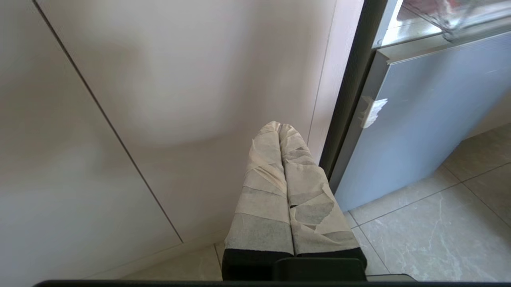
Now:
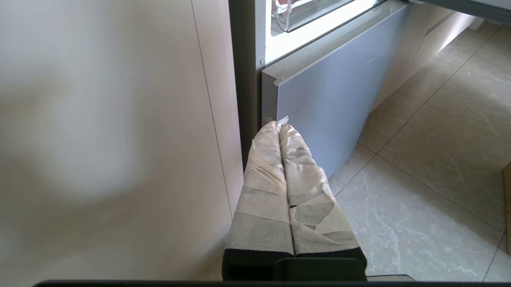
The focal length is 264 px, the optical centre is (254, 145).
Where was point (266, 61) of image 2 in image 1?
[383, 43]
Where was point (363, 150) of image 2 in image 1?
[447, 174]
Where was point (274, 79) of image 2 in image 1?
[387, 59]
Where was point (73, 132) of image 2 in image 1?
[226, 56]
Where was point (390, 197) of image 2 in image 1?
[465, 229]
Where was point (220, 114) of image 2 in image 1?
[326, 81]
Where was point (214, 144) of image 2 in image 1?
[311, 108]
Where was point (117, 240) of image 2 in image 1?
[215, 160]
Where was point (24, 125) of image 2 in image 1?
[204, 40]
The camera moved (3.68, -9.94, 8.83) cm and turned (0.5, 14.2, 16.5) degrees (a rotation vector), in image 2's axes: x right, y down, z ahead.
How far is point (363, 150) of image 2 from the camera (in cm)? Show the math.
Same point in image 1: (447, 174)
Lens distortion: small
With the camera's turn undone = (447, 174) rotated by (-0.5, -14.2, -16.5) degrees = (362, 132)
Shift in y = 132 - 150 = -18 px
Pixels from centre = 132 - 145 = -13 px
Depth = (focal length * move down - pixels from centre * move ahead) / shift = (264 * (-9.94) - (-13) * 8.83) / (-18) = (-2624.16 - (-114.79)) / (-18) = -2509.37 / (-18) = 139.4 cm
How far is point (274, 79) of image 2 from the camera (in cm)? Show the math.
Same point in image 1: (387, 59)
Lens distortion: small
With the camera's turn undone = (387, 59) rotated by (-0.5, -14.2, -16.5) degrees = (287, 45)
Shift in y = 45 - 79 = -34 px
Pixels from centre = 45 - 145 = -100 px
Depth = (focal length * move down - pixels from centre * move ahead) / shift = (264 * (-9.94) - (-100) * 8.83) / (-34) = (-2624.16 - (-883)) / (-34) = -1741.16 / (-34) = 51.2 cm
